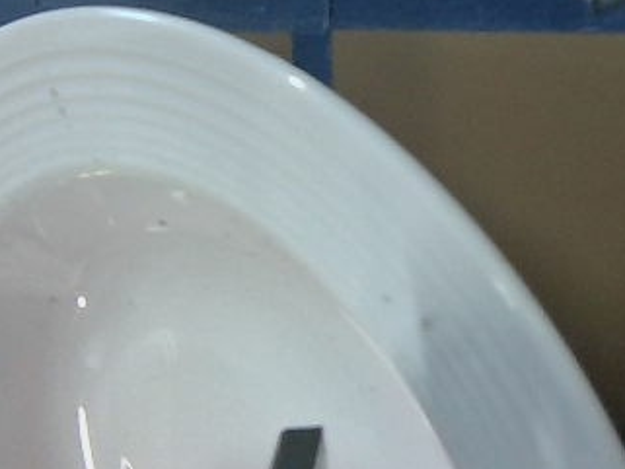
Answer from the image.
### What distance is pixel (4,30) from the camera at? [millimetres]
Roughly 174 millimetres from the viewpoint.

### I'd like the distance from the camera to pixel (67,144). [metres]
It's about 0.177 metres away.

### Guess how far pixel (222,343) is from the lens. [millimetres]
The depth is 197 millimetres.

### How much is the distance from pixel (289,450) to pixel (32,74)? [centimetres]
roughly 8.5 centimetres

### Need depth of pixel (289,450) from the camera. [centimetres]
It's roughly 15.2 centimetres from the lens.

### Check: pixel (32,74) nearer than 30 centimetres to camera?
yes

